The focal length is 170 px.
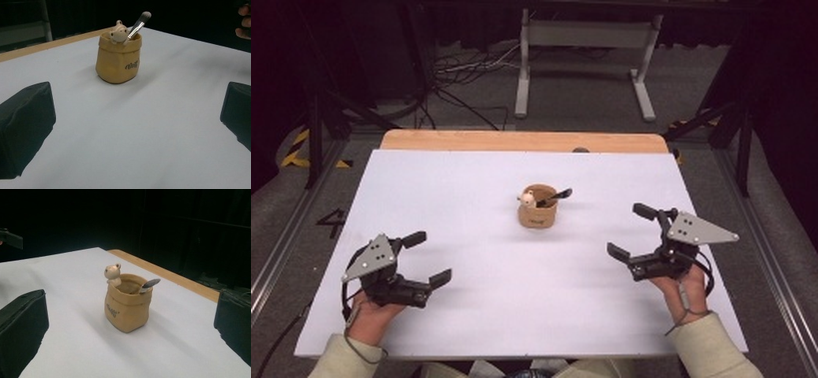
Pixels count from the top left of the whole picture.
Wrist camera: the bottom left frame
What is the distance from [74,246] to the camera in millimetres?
1077

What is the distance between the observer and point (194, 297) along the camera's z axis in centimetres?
42.0

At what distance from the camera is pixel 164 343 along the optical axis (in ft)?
0.926

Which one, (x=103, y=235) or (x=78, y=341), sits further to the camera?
(x=103, y=235)

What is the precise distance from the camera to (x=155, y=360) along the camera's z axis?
0.252 metres

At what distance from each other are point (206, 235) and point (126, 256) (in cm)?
125.2

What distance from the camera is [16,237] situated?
1.127 ft

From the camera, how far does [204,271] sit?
6.916 feet

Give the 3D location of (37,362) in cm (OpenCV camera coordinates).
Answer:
(-12.2, 10.9, 22.8)

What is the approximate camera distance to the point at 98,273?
1.639ft

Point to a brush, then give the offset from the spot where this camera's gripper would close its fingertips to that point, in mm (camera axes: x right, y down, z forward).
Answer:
[147,285], offset (28, -4, 123)

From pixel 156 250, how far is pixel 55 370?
60.95 inches

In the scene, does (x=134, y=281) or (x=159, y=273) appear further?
(x=159, y=273)

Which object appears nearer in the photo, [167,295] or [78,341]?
[78,341]

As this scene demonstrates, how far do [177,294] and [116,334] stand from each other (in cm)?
20.8

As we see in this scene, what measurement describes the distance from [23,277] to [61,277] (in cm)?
10.0

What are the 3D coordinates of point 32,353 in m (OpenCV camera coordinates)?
(-0.041, 0.030, 0.072)

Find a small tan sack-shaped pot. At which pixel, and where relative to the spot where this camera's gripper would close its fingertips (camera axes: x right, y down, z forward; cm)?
(128, 305), offset (0.2, 2.7, 15.2)

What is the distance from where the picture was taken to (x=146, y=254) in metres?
1.710
